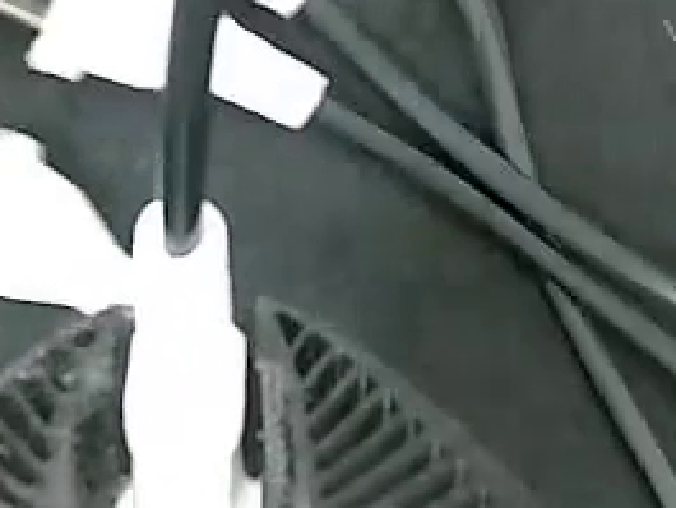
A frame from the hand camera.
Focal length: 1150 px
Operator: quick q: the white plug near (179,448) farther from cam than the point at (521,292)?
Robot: no
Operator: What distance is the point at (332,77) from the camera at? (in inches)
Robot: 7.0 in
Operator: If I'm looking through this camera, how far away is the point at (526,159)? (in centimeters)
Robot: 18.2 cm
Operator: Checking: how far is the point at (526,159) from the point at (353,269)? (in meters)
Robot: 0.032 m
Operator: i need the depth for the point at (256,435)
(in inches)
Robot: 4.8 in
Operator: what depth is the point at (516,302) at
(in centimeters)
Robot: 18.8 cm
